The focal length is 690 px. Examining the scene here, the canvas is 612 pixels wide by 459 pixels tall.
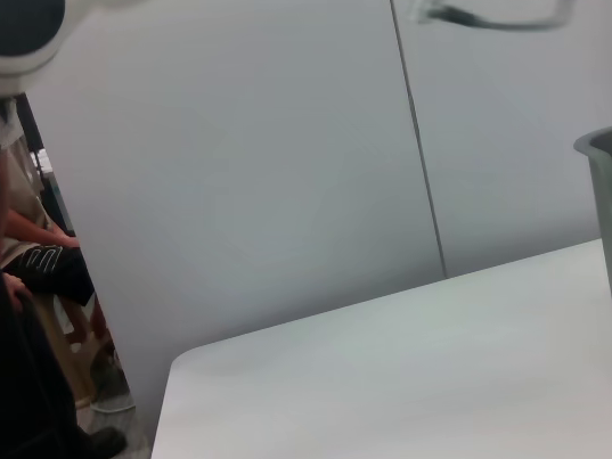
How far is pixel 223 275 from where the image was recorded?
0.795 meters

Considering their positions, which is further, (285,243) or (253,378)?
(285,243)

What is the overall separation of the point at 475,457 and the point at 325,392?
0.558 ft

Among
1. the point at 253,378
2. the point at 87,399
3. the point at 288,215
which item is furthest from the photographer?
the point at 87,399

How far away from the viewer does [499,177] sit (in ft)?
2.610

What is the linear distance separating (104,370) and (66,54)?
1.904 meters

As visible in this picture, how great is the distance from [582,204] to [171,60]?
0.496 m

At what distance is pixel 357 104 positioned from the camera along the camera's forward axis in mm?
765

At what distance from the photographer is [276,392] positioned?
0.640 metres

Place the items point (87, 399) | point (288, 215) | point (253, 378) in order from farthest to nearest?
point (87, 399) > point (288, 215) > point (253, 378)

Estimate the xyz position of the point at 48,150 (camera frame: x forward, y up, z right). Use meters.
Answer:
(0.751, 0.084, -0.274)

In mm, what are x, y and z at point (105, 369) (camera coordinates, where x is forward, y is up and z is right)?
(2457, -487, -695)

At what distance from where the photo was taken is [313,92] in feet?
2.485

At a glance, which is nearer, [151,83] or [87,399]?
[151,83]

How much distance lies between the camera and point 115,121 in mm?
746

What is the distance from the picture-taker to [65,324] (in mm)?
2441

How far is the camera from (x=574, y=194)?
2.631ft

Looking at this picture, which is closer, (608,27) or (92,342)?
(608,27)

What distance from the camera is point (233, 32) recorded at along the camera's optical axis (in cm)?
73.4

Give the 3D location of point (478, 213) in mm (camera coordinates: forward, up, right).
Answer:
(807, 19, 203)

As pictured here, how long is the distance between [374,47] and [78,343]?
1.960 meters

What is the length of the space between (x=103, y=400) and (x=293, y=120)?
5.631 feet

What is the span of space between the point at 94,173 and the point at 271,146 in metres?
0.193
